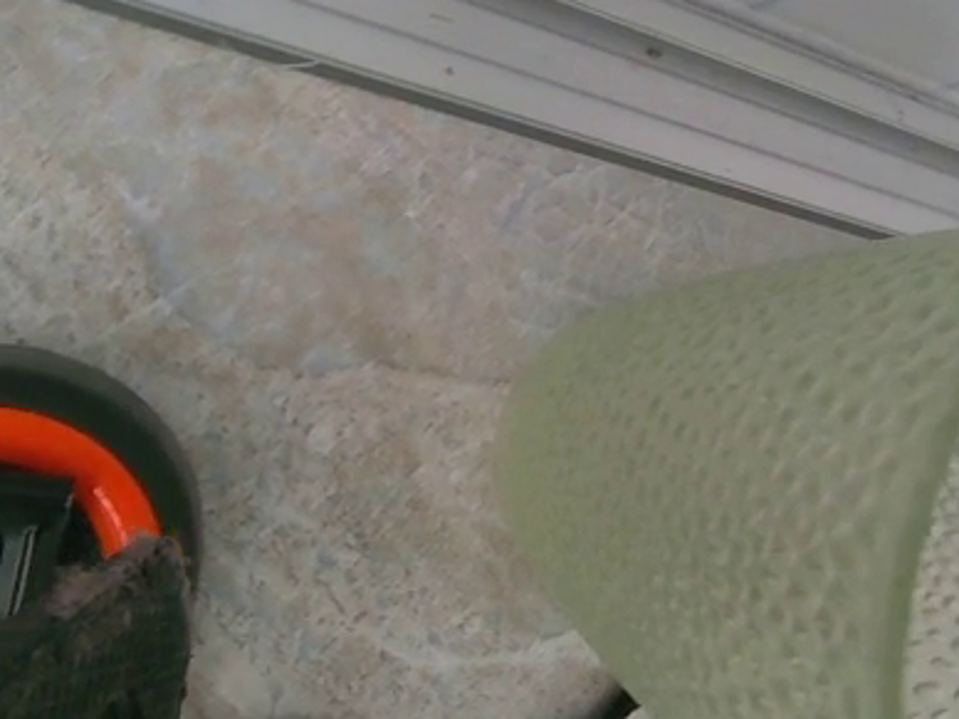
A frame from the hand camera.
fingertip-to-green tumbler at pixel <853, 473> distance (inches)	1
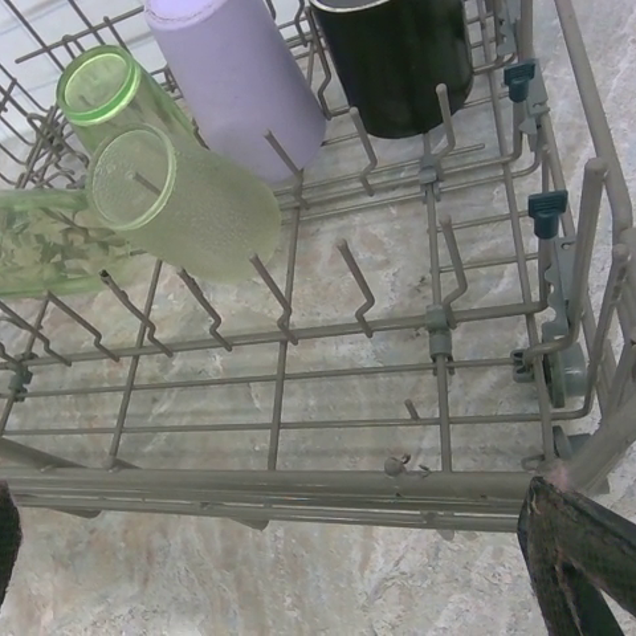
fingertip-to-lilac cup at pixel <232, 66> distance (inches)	10
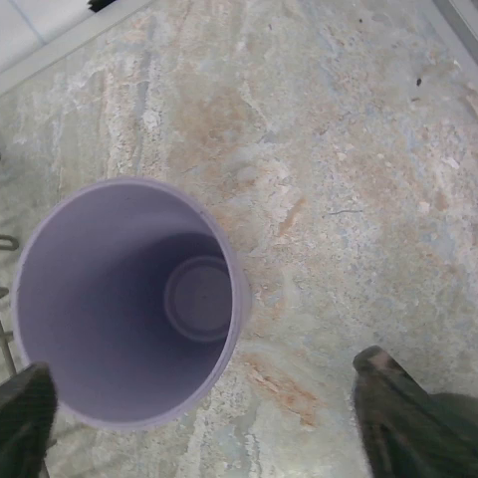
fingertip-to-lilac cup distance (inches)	5
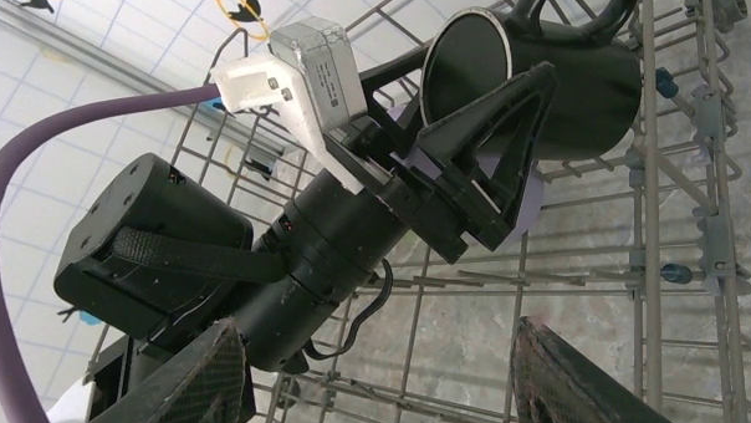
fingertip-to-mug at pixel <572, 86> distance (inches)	8
